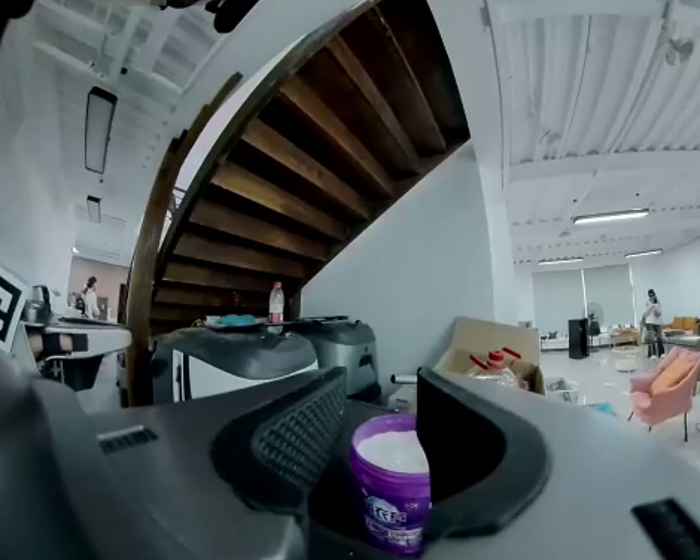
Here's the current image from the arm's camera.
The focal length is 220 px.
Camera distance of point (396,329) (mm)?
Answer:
1669 millimetres, roughly.
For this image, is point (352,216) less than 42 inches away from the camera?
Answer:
no
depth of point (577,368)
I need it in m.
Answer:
I'd estimate 3.04 metres.
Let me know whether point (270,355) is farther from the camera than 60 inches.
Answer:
no
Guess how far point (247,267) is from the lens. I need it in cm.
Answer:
Somewhere near 164 centimetres.
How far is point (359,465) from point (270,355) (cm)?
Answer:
It comes to 56 centimetres.
